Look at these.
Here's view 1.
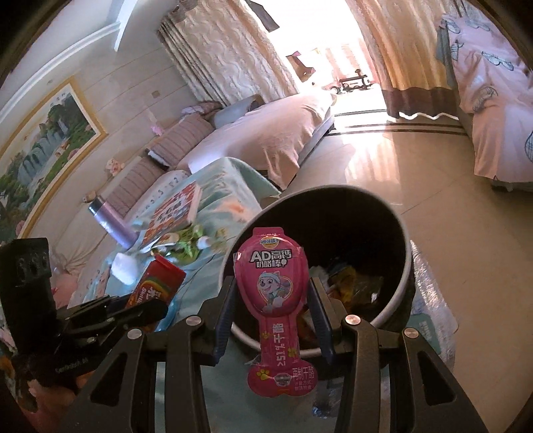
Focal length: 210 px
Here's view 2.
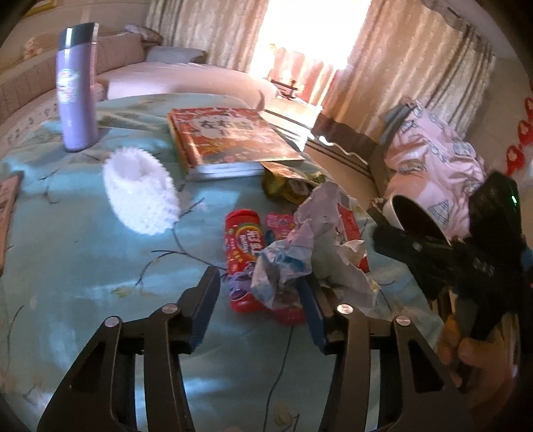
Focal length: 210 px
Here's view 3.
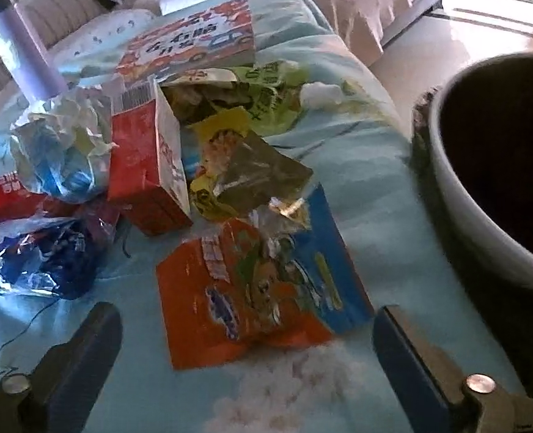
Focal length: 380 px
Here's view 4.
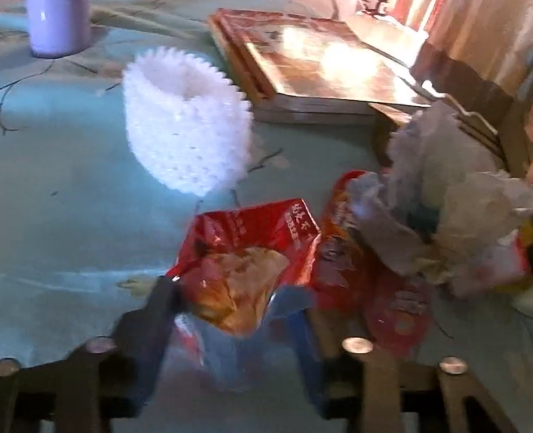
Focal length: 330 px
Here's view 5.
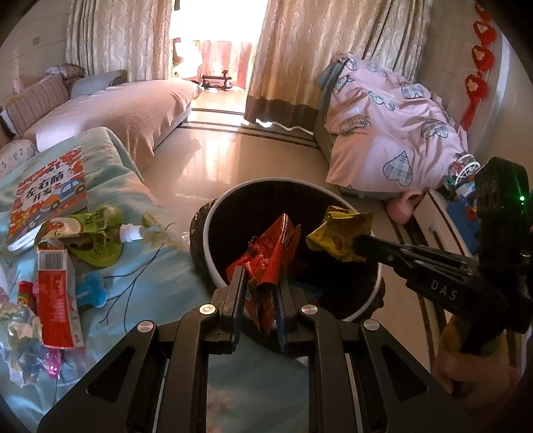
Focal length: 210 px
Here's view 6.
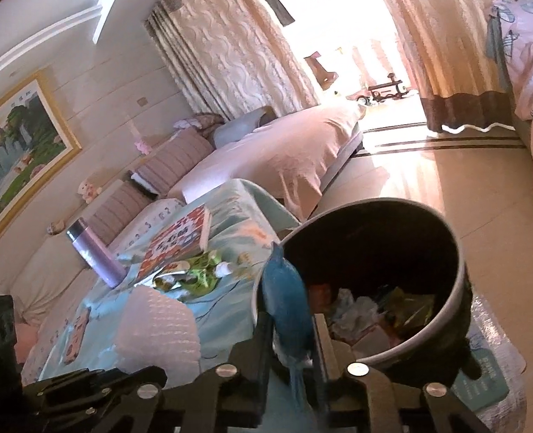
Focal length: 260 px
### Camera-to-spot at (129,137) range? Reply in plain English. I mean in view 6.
About 225.3 cm.

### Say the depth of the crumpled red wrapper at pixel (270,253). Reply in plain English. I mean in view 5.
About 11.8 cm.

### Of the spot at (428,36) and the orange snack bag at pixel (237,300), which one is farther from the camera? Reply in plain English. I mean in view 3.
The spot at (428,36), by depth.

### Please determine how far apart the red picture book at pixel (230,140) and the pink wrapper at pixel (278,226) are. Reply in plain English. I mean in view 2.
~14.0 cm

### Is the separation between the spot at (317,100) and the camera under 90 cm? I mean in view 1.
no

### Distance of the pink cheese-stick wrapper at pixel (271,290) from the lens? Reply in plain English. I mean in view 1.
Maybe 10.4 cm.

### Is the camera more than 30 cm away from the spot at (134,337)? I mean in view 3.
no

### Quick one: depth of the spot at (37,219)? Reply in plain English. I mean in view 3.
The depth is 21.1 cm.

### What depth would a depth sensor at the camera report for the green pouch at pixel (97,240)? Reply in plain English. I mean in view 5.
Looks like 17.3 cm.

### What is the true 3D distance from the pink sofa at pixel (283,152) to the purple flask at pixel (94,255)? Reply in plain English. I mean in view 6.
Just about 91.7 cm.

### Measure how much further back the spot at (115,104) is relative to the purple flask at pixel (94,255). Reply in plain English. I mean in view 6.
Roughly 160.4 cm.

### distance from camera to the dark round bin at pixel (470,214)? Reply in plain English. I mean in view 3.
About 13.5 cm from the camera.

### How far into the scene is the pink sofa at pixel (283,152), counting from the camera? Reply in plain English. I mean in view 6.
Estimated at 120.6 cm.

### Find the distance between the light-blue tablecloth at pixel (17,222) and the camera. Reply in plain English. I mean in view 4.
13.6 cm from the camera.

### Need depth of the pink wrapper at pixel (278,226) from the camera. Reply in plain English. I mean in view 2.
Roughly 19.4 cm from the viewpoint.

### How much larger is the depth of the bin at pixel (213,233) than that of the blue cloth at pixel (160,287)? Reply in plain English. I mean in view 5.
Depth difference is 4.1 cm.

